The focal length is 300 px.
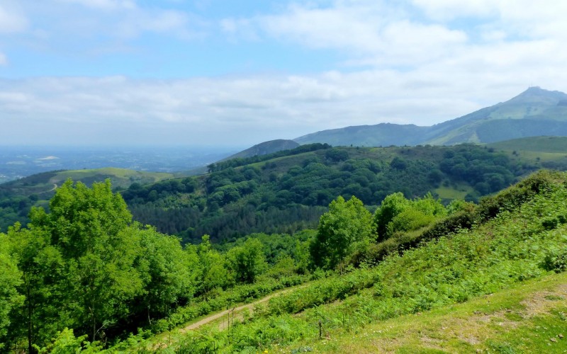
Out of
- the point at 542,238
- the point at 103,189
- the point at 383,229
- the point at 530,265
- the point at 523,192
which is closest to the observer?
the point at 530,265

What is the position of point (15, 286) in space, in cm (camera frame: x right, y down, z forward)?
(-1781, 729, 2012)

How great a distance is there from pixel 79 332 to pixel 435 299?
29.7 metres

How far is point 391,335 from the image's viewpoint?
10047mm

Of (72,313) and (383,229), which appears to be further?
(383,229)

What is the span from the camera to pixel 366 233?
44.8 m

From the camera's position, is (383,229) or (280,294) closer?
(280,294)

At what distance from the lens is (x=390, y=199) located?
5278 centimetres

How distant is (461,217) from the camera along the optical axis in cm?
2883

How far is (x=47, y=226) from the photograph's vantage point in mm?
20469

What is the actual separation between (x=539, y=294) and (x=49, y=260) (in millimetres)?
25561

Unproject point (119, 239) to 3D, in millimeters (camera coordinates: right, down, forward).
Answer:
(-12132, 4638, 22359)

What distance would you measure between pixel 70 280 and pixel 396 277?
2187cm

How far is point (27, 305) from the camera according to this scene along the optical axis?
20719mm

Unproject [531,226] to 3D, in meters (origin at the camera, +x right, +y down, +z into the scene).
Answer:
(17.05, 3.39, 20.81)

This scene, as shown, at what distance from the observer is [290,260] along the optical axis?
71625 millimetres

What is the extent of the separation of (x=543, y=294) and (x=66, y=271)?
25658mm

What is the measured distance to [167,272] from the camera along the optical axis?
30.9 meters

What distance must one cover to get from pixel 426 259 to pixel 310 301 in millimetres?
9207

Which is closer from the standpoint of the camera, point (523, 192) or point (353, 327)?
point (353, 327)

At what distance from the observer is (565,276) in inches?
500

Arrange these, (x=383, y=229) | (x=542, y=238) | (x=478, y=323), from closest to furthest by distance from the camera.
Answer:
(x=478, y=323), (x=542, y=238), (x=383, y=229)

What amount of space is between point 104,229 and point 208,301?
21188 millimetres
